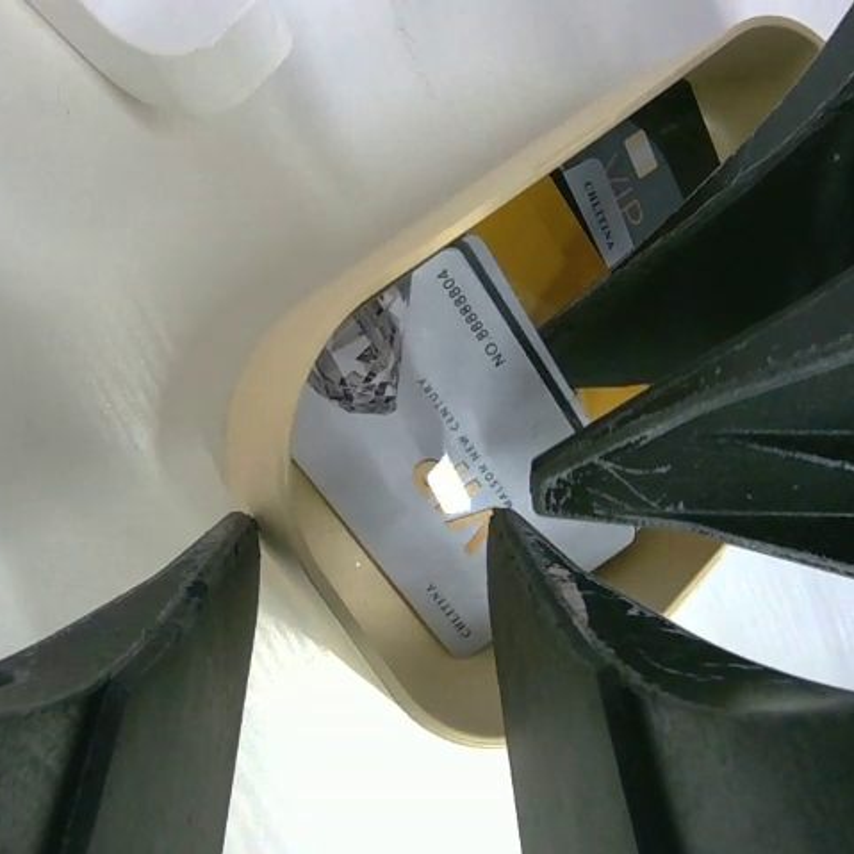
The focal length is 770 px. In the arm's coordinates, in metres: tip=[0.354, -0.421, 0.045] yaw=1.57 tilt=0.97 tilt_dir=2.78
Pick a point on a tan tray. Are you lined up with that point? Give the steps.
Tan tray: at (744, 70)
Where the gripper would land if lowered vertically: (333, 517)
Gap right in the picture ≈ 0.110 m
Gap up in the picture ≈ 0.112 m
Picture right, in the arm's axes = (cos(yaw), sin(yaw)) = (cos(1.57), sin(1.57)) = (0.001, 1.000)
Picture up, in the arm's axes = (-sin(yaw), cos(yaw)) = (-1.000, 0.001)
Move = gap right × picture right + gap up × picture up = 0.110 × (0.001, 1.000) + 0.112 × (-1.000, 0.001) = (-0.112, 0.110) m
Goal = tip + move = (0.354, -0.421) + (-0.112, 0.110) = (0.242, -0.311) m
Length of the move = √((-0.112)² + 0.110²) = 0.157 m
Lined up (within 0.02 m)? 0.157 ≥ 0.02, so no
